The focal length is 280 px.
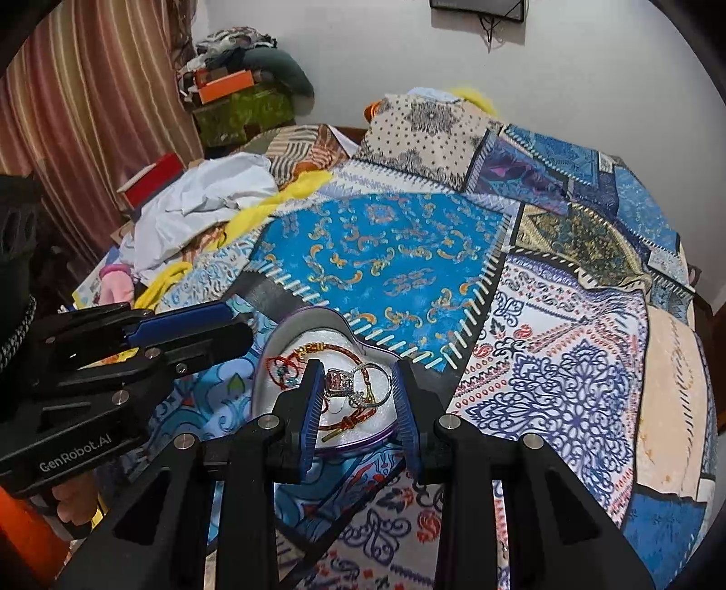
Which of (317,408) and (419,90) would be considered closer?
(317,408)

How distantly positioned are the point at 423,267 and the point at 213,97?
4.724 feet

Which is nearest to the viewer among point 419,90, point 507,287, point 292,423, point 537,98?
point 292,423

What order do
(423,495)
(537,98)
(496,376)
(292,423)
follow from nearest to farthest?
(292,423) < (423,495) < (496,376) < (537,98)

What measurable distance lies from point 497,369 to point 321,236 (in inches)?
7.52

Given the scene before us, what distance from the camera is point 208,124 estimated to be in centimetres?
121.2

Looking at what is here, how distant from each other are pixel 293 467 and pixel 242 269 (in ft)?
0.784

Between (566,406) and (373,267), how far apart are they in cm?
19.1

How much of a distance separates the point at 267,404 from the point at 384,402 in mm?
71

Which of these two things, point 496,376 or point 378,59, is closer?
point 496,376

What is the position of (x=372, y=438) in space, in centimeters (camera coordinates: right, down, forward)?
(1.0, 7.4, 13.7)

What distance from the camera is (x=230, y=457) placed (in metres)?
0.060

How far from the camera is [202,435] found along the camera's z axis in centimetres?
16.6

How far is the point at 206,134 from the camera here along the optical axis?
4.202ft

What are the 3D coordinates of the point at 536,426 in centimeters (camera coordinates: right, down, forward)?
(10.0, 6.9, 11.9)

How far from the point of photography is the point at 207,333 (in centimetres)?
11.0

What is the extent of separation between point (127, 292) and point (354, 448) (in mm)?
609

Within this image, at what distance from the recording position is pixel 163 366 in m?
0.088

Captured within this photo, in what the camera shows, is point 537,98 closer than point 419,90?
No

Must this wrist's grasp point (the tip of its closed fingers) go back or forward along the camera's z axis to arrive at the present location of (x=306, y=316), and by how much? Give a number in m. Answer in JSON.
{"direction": "forward", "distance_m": 0.061}

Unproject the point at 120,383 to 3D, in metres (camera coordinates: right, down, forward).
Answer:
(-0.082, 0.029, 0.070)

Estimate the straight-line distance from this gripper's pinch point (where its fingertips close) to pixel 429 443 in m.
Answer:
0.062

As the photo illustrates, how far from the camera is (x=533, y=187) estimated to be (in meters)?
0.437

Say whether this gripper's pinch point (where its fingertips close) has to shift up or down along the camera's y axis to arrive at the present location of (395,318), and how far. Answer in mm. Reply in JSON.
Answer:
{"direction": "up", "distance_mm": 22}

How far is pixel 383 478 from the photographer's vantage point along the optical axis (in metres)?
0.135

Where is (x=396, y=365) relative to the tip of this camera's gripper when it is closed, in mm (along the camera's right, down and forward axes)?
(17, -9, -14)

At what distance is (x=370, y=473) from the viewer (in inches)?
5.70
